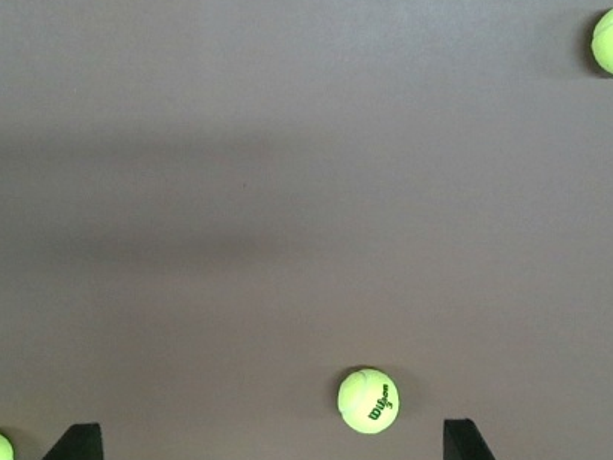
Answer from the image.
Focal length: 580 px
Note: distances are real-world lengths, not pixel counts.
Q1. What distance is there between the spot at pixel (557, 42) and the spot at pixel (148, 318)? No need to be exact. Reply in plain English.
A1. In the real scene, the spot at pixel (557, 42) and the spot at pixel (148, 318) are separated by 53 cm, point to point.

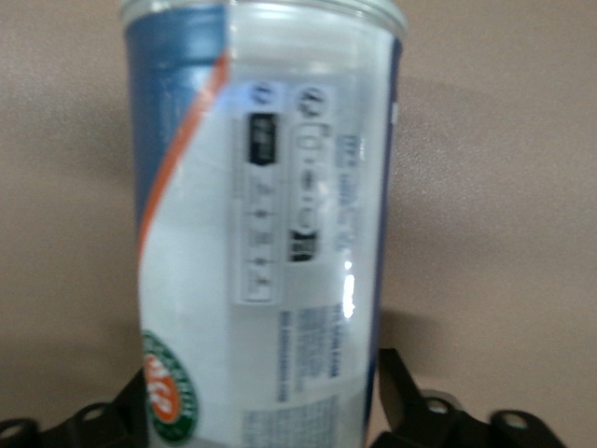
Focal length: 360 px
Q2. What distance is there between the spot at pixel (477, 307) and the spot at pixel (242, 400)? No need to be exact. Reply in plain English.
A2. In the real scene, the spot at pixel (477, 307) and the spot at pixel (242, 400) are separated by 11 cm, point to point.

